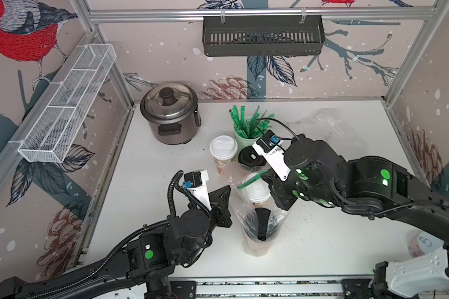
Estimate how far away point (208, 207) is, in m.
0.622
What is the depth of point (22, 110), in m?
0.709
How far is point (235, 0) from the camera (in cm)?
94.8
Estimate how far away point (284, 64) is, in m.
1.153
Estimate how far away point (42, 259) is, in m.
0.756
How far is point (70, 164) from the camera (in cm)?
88.9
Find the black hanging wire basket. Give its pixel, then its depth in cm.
(224, 35), 96.1 cm
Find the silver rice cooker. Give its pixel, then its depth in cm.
(172, 115), 94.5 cm
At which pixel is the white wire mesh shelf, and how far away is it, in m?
(45, 135), 0.719 m
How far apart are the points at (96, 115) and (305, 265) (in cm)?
90.1
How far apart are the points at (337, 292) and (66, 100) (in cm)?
95.7
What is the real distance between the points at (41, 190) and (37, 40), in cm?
41.8
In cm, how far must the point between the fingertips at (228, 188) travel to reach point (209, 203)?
10.7
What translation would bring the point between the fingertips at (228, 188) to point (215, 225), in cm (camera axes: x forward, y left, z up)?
-9.5, 2.4, -6.0
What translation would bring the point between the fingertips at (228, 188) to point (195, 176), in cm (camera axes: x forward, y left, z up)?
-11.3, 6.6, 5.2
